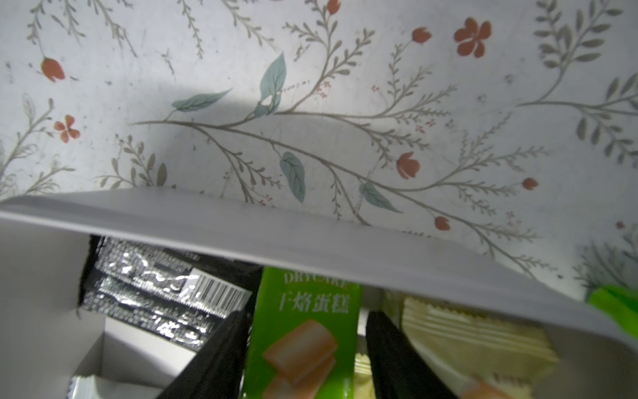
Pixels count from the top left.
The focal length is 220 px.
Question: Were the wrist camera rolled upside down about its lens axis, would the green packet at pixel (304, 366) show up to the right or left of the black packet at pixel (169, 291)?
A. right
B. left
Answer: B. left

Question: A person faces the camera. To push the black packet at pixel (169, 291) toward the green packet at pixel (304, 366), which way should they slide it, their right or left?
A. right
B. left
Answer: B. left

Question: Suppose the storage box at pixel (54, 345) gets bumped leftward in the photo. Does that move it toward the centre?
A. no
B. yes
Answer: A. no

